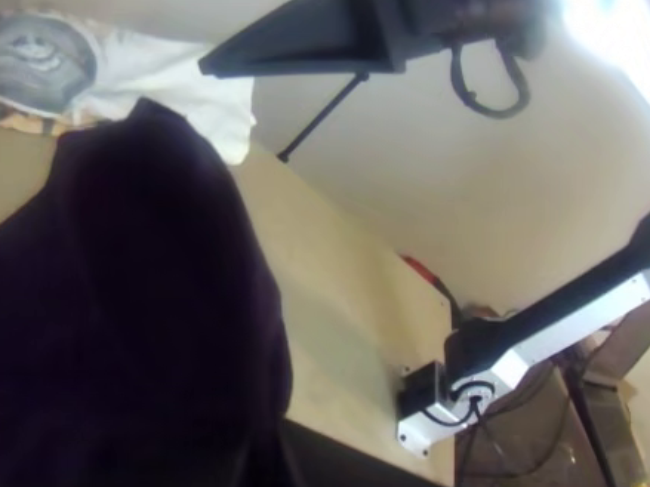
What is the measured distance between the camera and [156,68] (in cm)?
52.6

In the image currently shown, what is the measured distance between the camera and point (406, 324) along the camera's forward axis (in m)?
0.67

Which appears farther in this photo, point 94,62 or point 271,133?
point 271,133

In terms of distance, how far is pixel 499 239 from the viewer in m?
1.40

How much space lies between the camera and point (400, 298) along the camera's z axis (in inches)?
27.58

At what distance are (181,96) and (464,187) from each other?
968 mm

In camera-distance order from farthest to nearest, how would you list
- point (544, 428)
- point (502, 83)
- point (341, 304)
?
1. point (502, 83)
2. point (544, 428)
3. point (341, 304)

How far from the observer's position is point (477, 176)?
1.32 meters

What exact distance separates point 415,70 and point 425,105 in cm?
9.5

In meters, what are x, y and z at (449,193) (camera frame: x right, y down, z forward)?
(0.340, -0.140, 1.364)

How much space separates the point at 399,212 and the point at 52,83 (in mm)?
1108

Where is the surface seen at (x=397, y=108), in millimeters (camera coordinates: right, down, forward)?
(189, -344, 1268)

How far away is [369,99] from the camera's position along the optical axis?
127.1 cm

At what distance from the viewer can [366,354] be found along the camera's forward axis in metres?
0.57

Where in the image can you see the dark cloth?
(76, 305)

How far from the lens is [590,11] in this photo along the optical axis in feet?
0.83

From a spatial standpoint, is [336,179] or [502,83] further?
[336,179]

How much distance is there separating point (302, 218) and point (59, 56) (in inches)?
13.87
